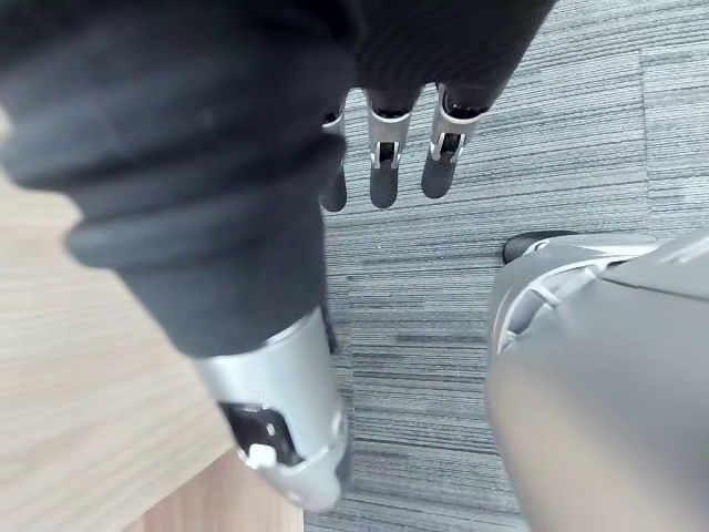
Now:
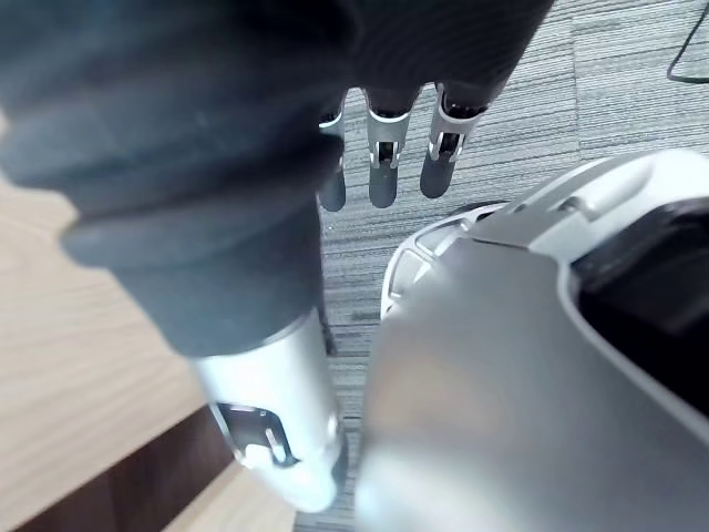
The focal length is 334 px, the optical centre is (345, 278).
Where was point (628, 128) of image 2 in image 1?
[700, 160]
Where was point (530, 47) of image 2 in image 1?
[595, 76]
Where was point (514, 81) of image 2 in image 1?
[579, 110]
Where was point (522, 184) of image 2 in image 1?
[585, 212]
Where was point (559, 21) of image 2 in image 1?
[627, 53]
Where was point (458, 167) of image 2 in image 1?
[515, 191]
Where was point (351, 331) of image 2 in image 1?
[395, 353]
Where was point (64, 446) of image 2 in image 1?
[126, 453]
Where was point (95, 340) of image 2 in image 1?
[161, 348]
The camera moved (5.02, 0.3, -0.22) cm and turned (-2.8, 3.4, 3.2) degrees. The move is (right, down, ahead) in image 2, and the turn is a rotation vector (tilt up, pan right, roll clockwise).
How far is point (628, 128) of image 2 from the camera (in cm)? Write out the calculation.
In image 1: (700, 160)
Lens distortion: too large to triangulate
Depth by eye ≈ 48.5 cm
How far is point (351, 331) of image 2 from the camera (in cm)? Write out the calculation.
In image 1: (395, 353)
Lens distortion: small
Without the rotation = (395, 353) rotated by (2.8, -3.4, -3.2) degrees = (378, 333)
Shift in x = 378 − 351 = 27 px
Pixels from centre = 378 − 345 = 33 px
Depth = (focal length × move right − pixels from centre × move ahead) ÷ shift = (334 × 5.02 − 33 × (-0.22)) ÷ 27 = (1676.68 − (-7.26)) ÷ 27 = 1683.94 ÷ 27 = 62.4 cm
